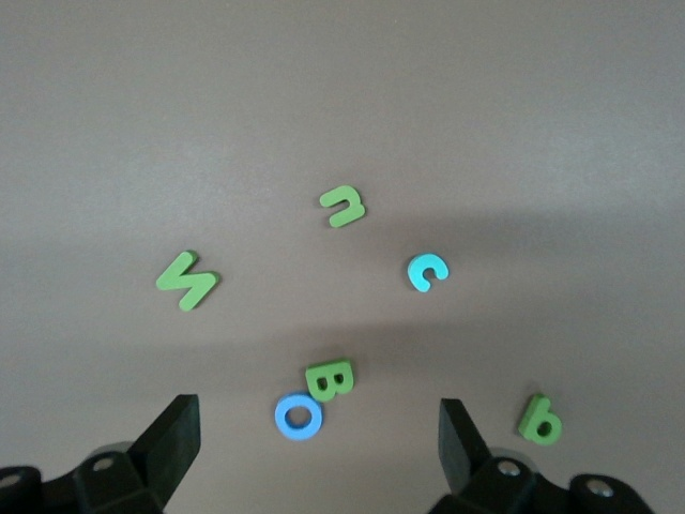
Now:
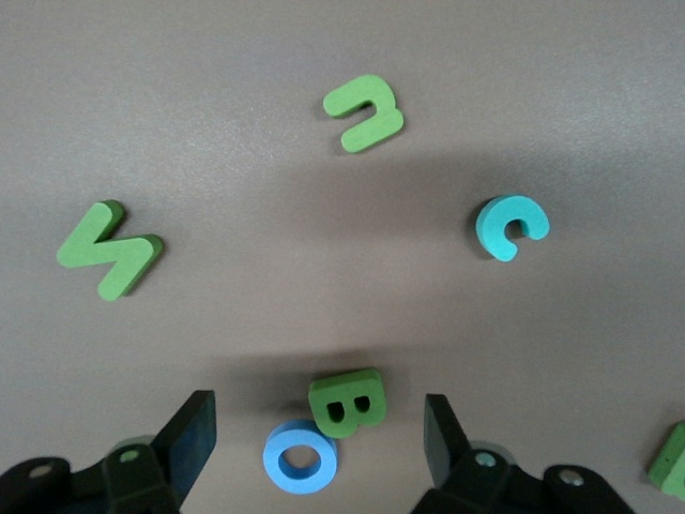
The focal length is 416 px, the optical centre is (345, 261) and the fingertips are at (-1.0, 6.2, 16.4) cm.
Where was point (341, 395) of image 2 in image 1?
[326, 372]
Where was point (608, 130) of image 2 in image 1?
[482, 213]
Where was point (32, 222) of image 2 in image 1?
[141, 261]
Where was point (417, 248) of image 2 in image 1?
[373, 283]
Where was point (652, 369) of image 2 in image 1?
[516, 360]
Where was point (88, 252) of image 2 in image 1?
[175, 281]
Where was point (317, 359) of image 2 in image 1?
[311, 350]
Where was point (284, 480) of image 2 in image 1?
[288, 430]
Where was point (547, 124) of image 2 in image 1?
[449, 210]
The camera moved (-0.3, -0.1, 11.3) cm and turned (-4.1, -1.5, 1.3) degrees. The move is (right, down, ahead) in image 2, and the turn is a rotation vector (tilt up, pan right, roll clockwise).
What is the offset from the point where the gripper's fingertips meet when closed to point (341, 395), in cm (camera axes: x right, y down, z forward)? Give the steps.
Match in image 1: (326, 372)
Lens distortion: small
Without the rotation = (326, 372) rotated by (4.1, 1.5, -1.3) degrees = (339, 341)
Disparity in y = 341 − 395 = -54 px
Pixels from centre = 341 − 261 = 80 px
Depth = (focal length × move down − pixels from centre × move ahead) ÷ disparity = (416 × (-0.1) − 80 × 11.3) ÷ (-54) = (-41.6 − 904) ÷ (-54) = -945.6 ÷ (-54) = 17.5 cm
Right of the camera = (x − centre x) × depth ÷ focal length = (341 − 345) × 17.5 ÷ 416 = -0.2 cm
Down from the camera = (y − centre y) × depth ÷ focal length = (395 − 261) × 17.5 ÷ 416 = 5.6 cm
Offset = (right, down, depth) − fingertips = (-0.2, 5.6, 17.5) − (-1.0, 6.2, 16.4) = (0.8, -0.6, 1.1) cm
Between the fingers? maybe
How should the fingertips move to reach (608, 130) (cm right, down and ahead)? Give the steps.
Match in image 1: (482, 213)
Lens distortion: small
Without the rotation = (482, 213) rotated by (4.1, 1.5, -1.3) degrees = (494, 179)
Disparity in x = 494 − 608 = -114 px
Pixels from centre = 494 − 345 = 149 px
Depth = (focal length × move right − pixels from centre × move ahead) ÷ disparity = (416 × (-0.3) − 149 × 11.3) ÷ (-114) = (-124.8 − 1683.7) ÷ (-114) = -1808.5 ÷ (-114) = 15.9 cm
Right of the camera ≈ 10.2 cm
Down from the camera ≈ -5.1 cm
Offset = (right, down, depth) − fingertips = (10.2, -5.1, 15.9) − (-1.0, 6.2, 16.4) = (11.2, -11.3, -0.5) cm
Between the fingers? no
